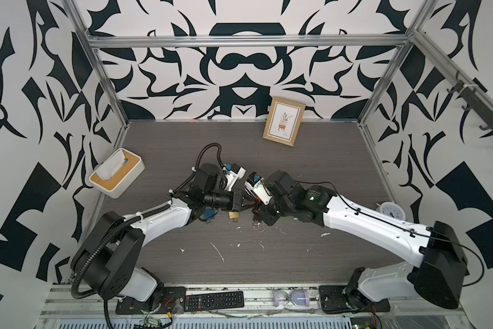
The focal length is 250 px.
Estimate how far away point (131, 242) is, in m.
0.441
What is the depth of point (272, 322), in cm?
72.3
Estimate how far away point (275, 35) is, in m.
0.959
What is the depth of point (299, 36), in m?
0.969
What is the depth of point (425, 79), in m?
0.892
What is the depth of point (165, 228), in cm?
56.7
